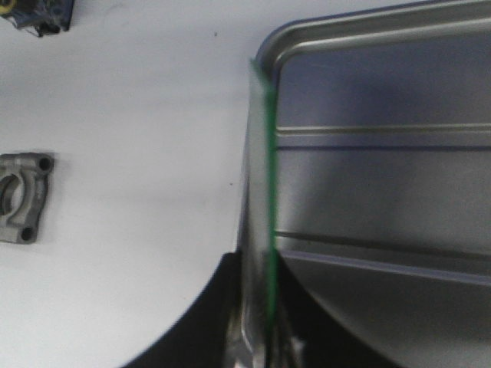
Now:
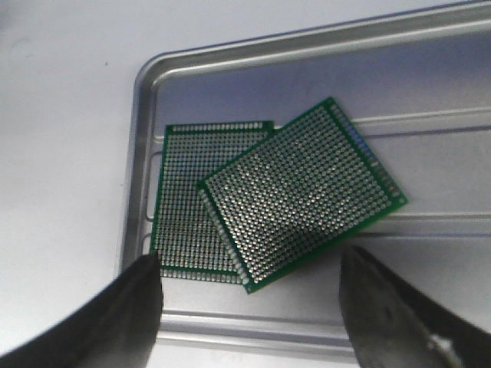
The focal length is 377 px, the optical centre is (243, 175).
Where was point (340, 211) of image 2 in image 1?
out of view
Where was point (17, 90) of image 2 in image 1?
[112, 64]
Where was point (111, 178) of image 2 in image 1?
[220, 173]
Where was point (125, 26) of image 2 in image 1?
out of view
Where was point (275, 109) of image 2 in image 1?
[450, 98]
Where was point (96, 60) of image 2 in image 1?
[203, 29]
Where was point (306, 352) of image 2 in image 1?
out of view
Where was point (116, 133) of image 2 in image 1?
[226, 120]
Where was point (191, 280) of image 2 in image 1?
hidden
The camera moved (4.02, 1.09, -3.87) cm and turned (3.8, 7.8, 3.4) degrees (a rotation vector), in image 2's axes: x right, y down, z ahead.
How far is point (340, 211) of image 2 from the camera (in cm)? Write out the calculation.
In image 1: out of view, so can't triangulate
Estimated depth ≈ 17.1 cm
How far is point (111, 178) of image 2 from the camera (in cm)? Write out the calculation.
In image 1: (220, 173)
Lens distortion: small
Corrected for the turn = (220, 173) rotated by (-3.8, -7.8, -3.4) degrees = (168, 201)
Shift in x = 168 − 111 = 57 px
Pixels from centre = 168 − 243 = -75 px
Depth = (focal length × move right − pixels from centre × move ahead) ÷ shift = (377 × 4.02 − (-75) × (-3.87)) ÷ 57 = (1515.54 − 290.25) ÷ 57 = 1225.29 ÷ 57 = 21.5 cm
